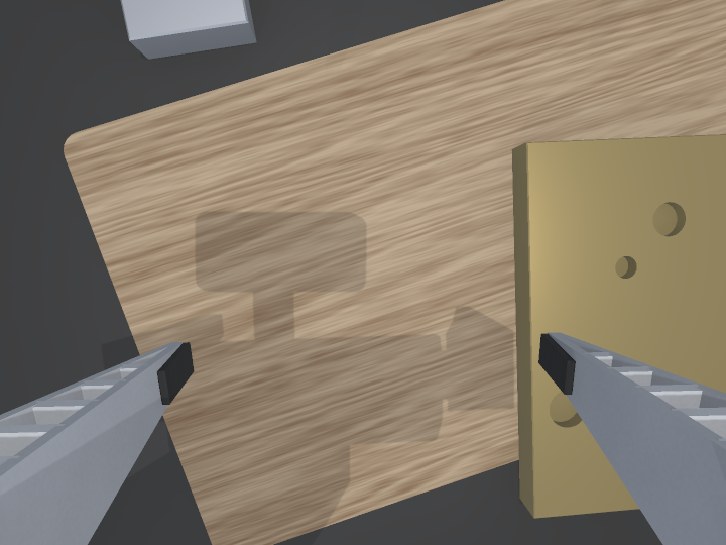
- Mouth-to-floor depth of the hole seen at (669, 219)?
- around 0.5 centimetres
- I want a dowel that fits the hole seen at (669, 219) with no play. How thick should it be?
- around 1.6 centimetres
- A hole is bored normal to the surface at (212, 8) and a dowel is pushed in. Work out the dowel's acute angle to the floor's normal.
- around 0 degrees
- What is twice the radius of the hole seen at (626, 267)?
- around 1.0 centimetres
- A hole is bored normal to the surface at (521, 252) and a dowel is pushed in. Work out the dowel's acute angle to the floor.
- around 0 degrees
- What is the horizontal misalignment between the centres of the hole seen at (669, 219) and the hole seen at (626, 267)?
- around 3.0 centimetres
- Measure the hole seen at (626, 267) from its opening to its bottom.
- around 0.6 centimetres
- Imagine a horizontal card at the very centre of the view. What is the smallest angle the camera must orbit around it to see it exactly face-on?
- around 6 degrees
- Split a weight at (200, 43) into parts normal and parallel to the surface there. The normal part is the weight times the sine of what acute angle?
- around 0 degrees
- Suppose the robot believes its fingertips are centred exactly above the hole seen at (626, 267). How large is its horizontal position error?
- around 12.7 centimetres
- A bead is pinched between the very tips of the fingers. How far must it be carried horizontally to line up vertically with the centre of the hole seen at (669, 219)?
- around 15.2 centimetres
